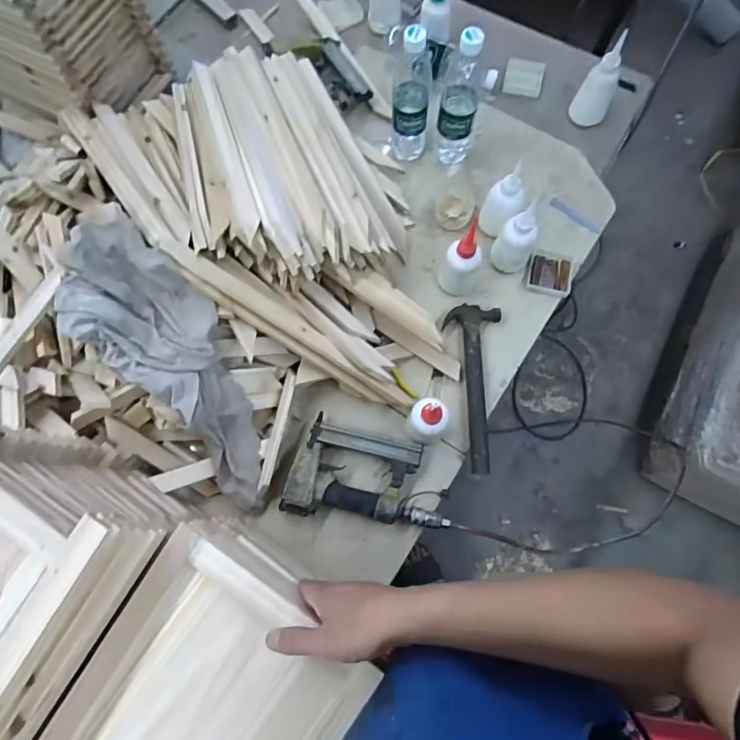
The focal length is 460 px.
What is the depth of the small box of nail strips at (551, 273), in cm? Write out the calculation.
Edge pixels: (526, 269), (572, 280)
Physical span ~ 8.1 cm
Span in pixels = sqrt((572 - 526)**2 + (280 - 269)**2) = 47 px
Distance = focal length * physical span / span in pixels = 460 * 8.1 / 47 = 79.3 cm
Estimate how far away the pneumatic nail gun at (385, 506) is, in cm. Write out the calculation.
Edge pixels: (279, 504), (451, 521)
Physical span ~ 25.9 cm
Span in pixels = sqrt((451 - 279)**2 + (521 - 504)**2) = 173 px
Distance = focal length * physical span / span in pixels = 460 * 25.9 / 173 = 68.9 cm
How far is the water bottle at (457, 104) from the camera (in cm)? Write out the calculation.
Edge pixels: (471, 26), (449, 164)
Physical span ~ 22.9 cm
Span in pixels = sqrt((471 - 449)**2 + (164 - 26)**2) = 140 px
Distance = focal length * physical span / span in pixels = 460 * 22.9 / 140 = 75.2 cm
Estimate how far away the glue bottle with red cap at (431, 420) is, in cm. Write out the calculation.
Edge pixels: (428, 397), (428, 443)
Physical span ~ 6.8 cm
Span in pixels = 443 - 397 = 46 px
Distance = focal length * physical span / span in pixels = 460 * 6.8 / 46 = 68.0 cm
